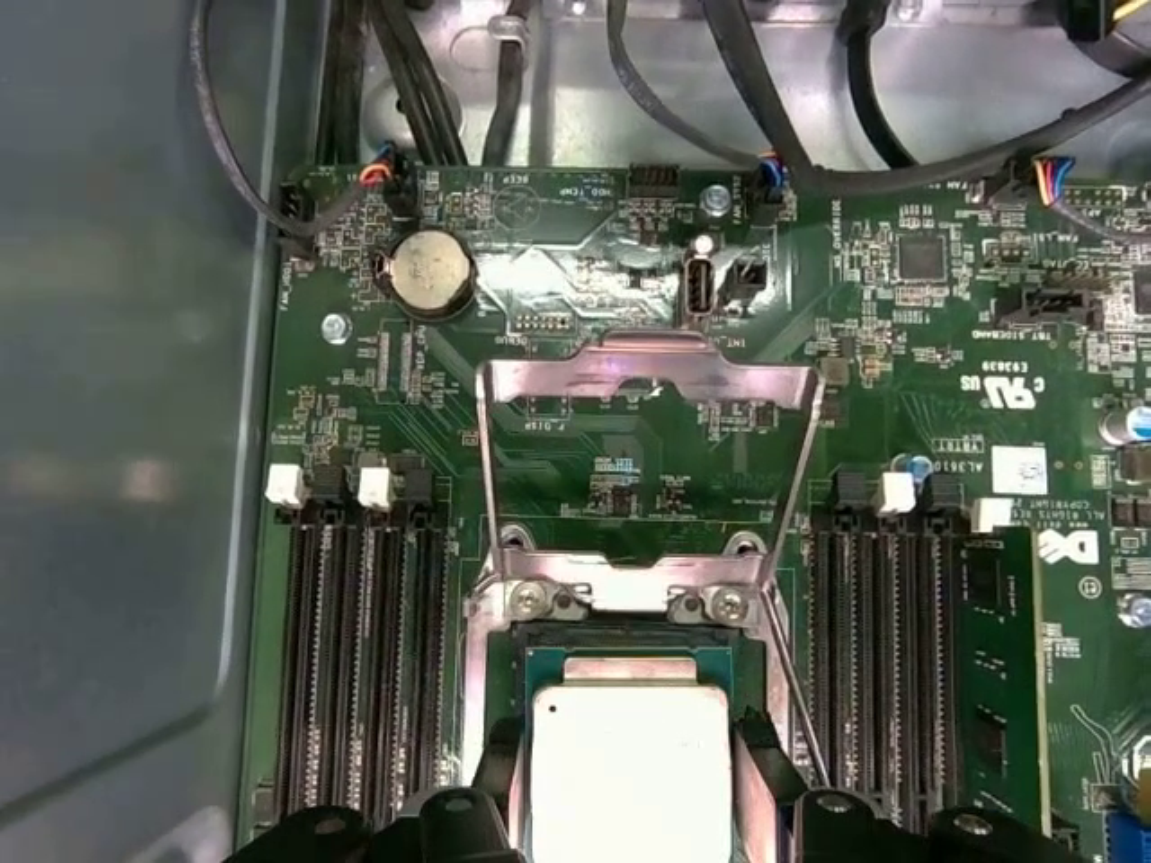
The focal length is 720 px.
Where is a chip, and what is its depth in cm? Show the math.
Location: (921, 250)
Opposite edges: (898, 258), (945, 258)
Span in pixels = 945 - 898 = 47 px
Real span ≈ 1.2 cm
Distance = focal length * real span / span in pixels = 720 * 1.2 / 47 = 18.4 cm
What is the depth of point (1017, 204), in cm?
17.8
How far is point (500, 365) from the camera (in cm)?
12.5
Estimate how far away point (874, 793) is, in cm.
16.1
